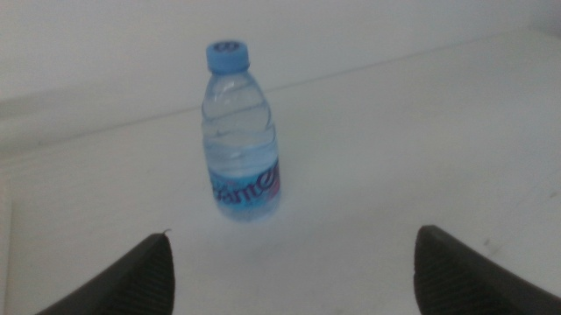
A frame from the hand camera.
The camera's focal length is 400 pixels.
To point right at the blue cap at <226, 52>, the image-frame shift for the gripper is up.
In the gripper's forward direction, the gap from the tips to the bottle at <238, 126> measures 8in.
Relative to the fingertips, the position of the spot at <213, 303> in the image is lower.
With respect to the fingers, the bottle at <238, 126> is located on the left.
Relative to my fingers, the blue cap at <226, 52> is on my left.
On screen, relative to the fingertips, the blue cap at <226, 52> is higher.
